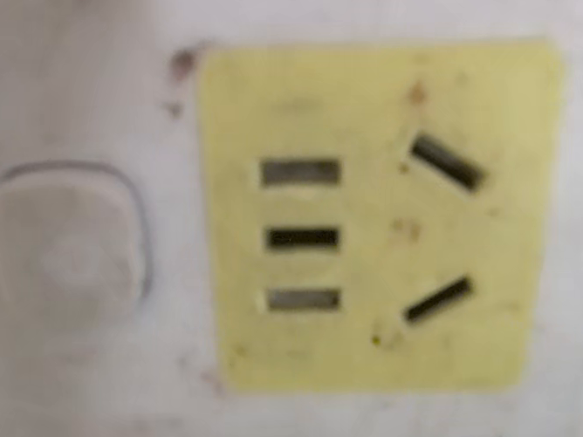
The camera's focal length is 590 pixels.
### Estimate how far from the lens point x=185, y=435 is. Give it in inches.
~2.5 inches

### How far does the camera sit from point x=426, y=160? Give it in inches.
~2.2 inches

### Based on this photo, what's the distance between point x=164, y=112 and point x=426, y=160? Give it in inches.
~1.0 inches

